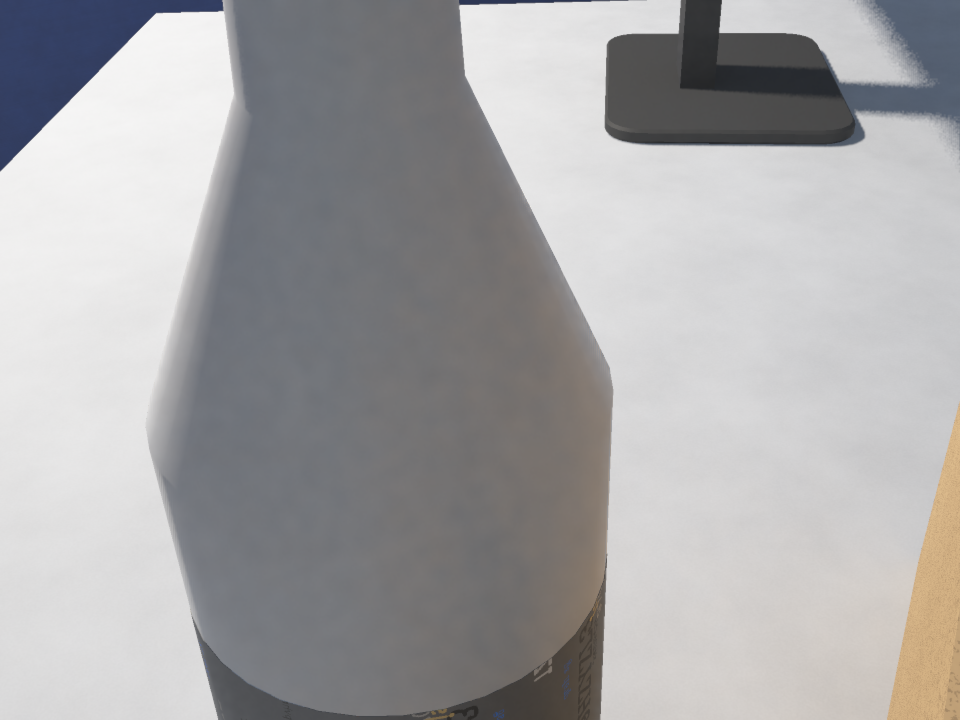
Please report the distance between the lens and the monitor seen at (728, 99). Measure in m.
0.775 m
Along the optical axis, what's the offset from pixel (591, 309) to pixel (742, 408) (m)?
-0.076 m
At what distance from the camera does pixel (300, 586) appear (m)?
0.153 m
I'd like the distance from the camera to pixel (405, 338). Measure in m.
0.143 m
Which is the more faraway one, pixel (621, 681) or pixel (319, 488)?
Pixel (621, 681)
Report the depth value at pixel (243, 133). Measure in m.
0.143 m
